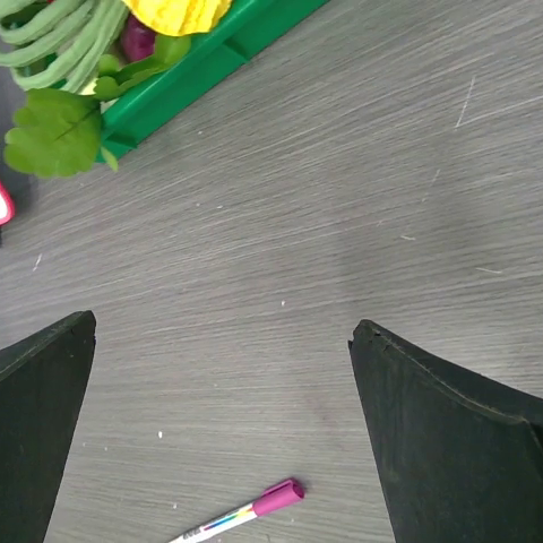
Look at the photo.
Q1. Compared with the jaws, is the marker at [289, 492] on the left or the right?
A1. right

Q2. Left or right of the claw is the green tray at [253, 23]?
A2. right

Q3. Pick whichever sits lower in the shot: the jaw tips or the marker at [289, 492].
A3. the marker at [289, 492]

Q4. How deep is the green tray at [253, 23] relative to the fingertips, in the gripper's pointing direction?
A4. 22.2 centimeters

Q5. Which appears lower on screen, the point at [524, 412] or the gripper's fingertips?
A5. the point at [524, 412]

